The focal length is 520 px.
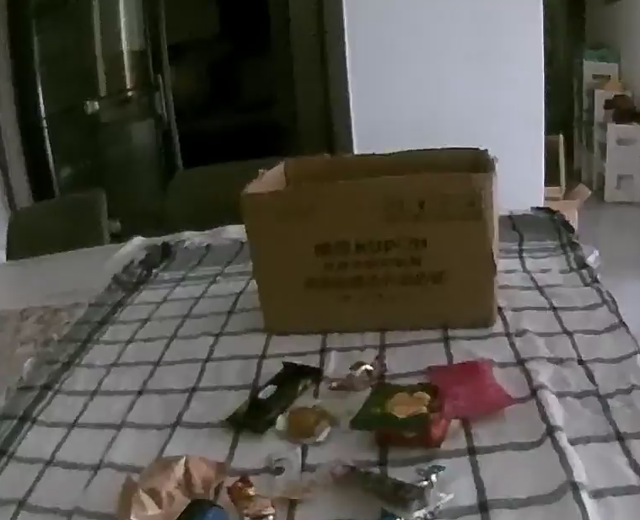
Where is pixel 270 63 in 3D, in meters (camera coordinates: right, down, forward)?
(-0.208, -0.713, 1.804)

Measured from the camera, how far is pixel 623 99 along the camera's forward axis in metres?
3.26

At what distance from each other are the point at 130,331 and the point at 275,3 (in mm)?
1508

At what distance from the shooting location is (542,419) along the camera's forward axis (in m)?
0.33

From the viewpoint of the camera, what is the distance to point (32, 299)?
825 mm

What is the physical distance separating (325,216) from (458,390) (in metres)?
0.19

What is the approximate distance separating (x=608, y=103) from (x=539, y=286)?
3.58 metres

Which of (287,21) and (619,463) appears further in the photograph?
(287,21)

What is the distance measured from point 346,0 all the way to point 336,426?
1.43 m

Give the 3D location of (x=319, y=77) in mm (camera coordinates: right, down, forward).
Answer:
(-27, -618, 1702)

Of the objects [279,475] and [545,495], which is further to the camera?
[279,475]

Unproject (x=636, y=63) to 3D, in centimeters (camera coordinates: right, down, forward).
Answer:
(220.4, -157.5, 315.7)

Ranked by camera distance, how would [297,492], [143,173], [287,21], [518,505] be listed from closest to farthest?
[518,505]
[297,492]
[287,21]
[143,173]

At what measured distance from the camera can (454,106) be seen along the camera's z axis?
4.965 ft

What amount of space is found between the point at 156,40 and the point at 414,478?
1880 millimetres

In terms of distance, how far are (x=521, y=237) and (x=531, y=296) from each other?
205 mm

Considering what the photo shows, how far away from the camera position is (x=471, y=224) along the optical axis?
0.44 metres

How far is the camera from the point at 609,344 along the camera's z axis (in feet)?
1.33

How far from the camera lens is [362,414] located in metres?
0.33

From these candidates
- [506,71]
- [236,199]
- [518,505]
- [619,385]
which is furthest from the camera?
[506,71]

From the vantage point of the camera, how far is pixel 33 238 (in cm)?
114.7

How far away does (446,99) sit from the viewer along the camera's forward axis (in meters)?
1.51

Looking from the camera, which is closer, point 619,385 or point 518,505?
point 518,505
